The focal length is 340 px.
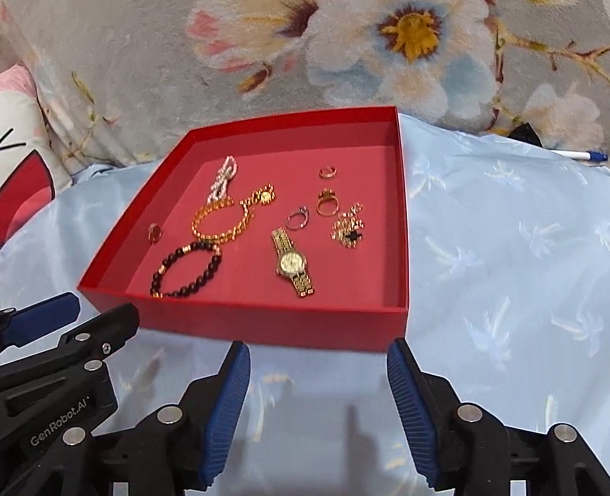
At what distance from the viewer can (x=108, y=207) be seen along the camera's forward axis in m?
0.389

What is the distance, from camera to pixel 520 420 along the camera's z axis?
14.6 cm

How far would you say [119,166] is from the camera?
1.735 ft

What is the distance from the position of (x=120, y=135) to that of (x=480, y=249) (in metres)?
0.534

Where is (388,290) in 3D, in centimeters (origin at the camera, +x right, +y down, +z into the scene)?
(5.7, 2.9, 22.8)

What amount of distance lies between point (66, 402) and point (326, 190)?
0.258 m

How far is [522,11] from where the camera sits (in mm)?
236

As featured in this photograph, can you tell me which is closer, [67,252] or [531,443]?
[531,443]

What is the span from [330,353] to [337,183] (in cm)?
17.2

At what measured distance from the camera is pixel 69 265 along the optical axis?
1.048ft

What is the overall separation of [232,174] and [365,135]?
0.491 feet

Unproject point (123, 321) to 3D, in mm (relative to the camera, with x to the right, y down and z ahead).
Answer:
(-90, 35, 148)

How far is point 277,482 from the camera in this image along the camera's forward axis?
0.479 ft

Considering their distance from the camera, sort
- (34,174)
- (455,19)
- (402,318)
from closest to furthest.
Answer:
(402,318) → (455,19) → (34,174)

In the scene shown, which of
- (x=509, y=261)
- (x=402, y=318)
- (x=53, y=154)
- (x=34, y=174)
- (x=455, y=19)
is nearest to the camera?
(x=402, y=318)

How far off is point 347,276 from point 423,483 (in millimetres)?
150

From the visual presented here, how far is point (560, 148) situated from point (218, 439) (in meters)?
0.479

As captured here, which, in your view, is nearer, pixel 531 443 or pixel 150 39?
pixel 531 443

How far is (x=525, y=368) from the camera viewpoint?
17.1 centimetres

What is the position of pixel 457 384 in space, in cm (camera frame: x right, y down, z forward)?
(9.0, 8.0, 17.4)

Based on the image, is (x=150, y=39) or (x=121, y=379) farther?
(x=150, y=39)

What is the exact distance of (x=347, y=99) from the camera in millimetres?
389

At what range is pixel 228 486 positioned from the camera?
14.6cm
